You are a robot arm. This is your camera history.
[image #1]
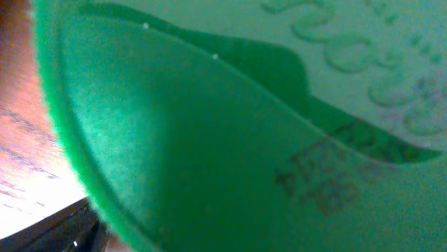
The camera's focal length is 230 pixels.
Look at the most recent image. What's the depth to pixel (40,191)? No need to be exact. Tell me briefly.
Around 0.10 m.
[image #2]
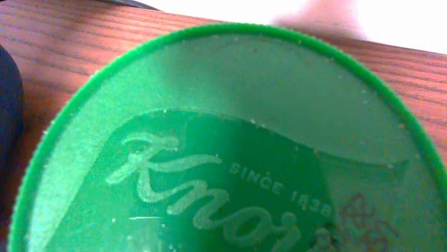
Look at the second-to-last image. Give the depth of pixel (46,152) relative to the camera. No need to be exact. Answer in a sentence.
It's 0.10 m away.
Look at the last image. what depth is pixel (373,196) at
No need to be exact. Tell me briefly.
0.03 m or so.
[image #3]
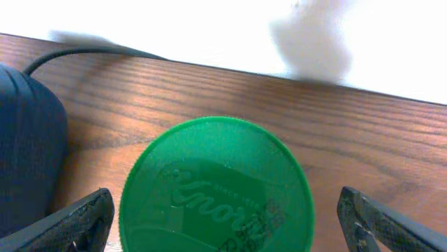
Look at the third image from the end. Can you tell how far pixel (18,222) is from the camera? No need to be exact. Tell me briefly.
Close to 0.10 m.
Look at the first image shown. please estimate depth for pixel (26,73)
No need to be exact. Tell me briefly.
0.10 m.
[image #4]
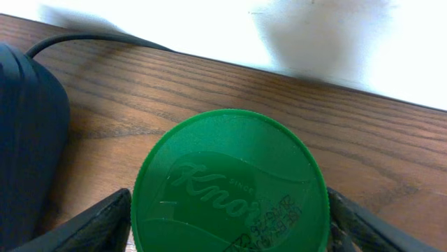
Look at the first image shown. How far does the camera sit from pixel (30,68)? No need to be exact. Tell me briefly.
Depth: 0.10 m.
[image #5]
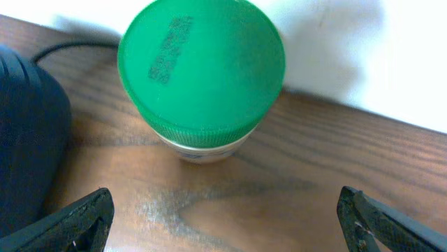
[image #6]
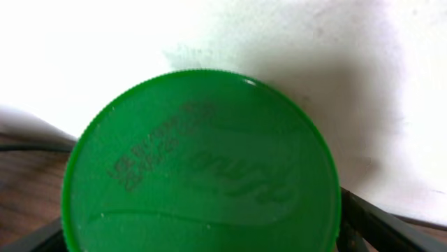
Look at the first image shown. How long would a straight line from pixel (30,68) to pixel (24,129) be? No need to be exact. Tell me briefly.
Looks like 0.03 m.
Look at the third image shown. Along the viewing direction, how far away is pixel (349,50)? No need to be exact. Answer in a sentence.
Its depth is about 0.14 m.
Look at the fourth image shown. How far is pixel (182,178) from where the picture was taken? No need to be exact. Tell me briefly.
Approximately 0.07 m.
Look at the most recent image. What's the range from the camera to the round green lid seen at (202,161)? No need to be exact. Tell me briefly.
Somewhere near 0.07 m.
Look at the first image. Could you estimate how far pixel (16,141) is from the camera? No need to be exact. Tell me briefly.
Approximately 0.10 m.
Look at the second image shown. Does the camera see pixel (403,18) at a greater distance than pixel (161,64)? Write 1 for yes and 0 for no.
1
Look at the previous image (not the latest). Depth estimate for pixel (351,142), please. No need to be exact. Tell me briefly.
Estimated at 0.17 m.
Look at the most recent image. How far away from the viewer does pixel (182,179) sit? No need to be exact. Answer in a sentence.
It's roughly 0.07 m from the lens.
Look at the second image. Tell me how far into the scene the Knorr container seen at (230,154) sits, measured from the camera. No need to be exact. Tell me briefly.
About 0.04 m.
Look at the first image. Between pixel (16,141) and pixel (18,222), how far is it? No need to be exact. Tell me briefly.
roughly 0.03 m
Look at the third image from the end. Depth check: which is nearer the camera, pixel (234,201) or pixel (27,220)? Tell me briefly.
Looks like pixel (234,201).
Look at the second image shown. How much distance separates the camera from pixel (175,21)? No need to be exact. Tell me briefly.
Close to 0.14 m.
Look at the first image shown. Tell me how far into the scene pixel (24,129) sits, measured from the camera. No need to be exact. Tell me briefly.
Close to 0.10 m.
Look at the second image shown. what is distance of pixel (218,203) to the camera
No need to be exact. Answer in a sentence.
The depth is 0.04 m.
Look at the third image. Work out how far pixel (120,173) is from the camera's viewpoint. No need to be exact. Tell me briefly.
0.16 m or so.
